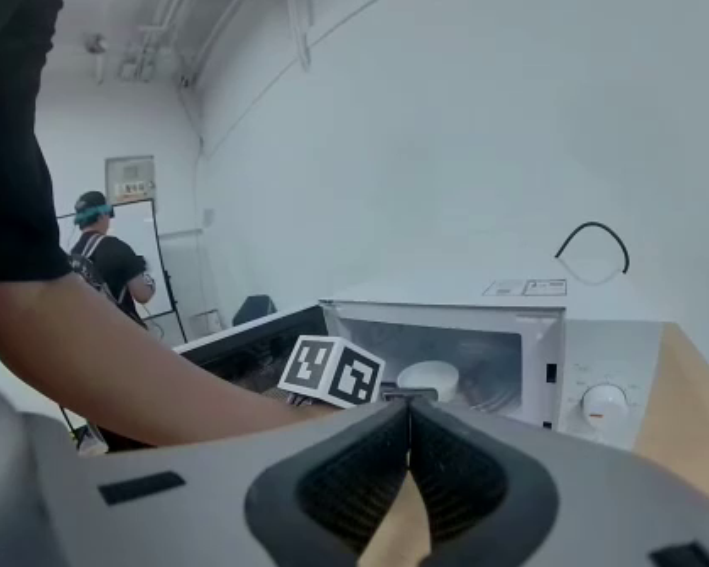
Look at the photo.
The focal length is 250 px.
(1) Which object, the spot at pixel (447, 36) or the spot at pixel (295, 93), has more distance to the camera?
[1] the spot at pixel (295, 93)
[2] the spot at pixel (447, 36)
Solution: 1
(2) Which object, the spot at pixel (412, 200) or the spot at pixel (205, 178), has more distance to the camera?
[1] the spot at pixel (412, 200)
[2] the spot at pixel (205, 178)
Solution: 2
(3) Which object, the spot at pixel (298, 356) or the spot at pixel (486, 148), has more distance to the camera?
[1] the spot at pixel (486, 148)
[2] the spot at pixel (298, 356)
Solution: 1
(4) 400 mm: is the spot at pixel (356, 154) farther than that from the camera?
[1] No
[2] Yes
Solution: 2
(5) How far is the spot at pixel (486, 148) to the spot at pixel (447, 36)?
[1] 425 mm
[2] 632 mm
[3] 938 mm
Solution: 1
